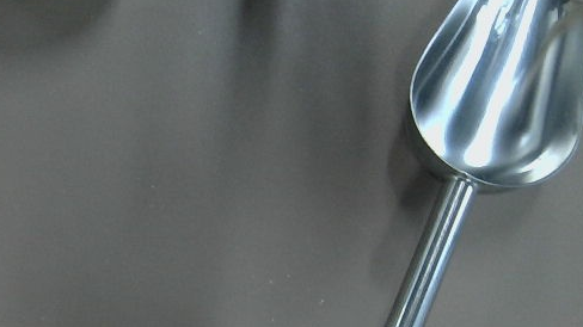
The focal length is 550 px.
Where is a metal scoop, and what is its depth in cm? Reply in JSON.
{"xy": [499, 80], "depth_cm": 32.0}
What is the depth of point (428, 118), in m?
0.31
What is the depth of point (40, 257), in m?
0.35
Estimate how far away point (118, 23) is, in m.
0.35
